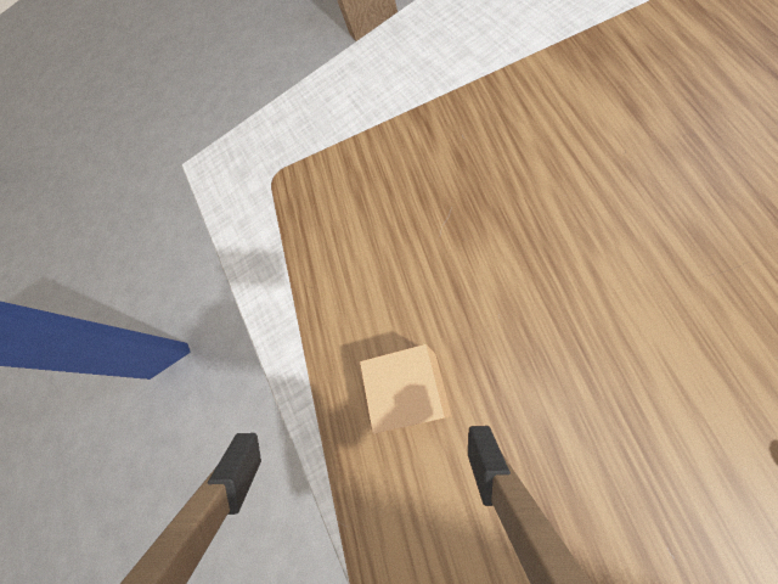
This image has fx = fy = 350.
fingertips to the block along approach axis:
5.2 centimetres
fingertips to pixel x=734, y=71:
24.4 centimetres right, 16.9 centimetres up, 15.0 centimetres forward
pixel x=674, y=428 along-axis offset from fingertips:
4.0 centimetres
finger-to-pixel x=747, y=121 gap:
30.3 centimetres
L/R of the block w.r.t. gripper:
right
pixel x=674, y=428 horizontal offset from tool tip:
16.0 centimetres right
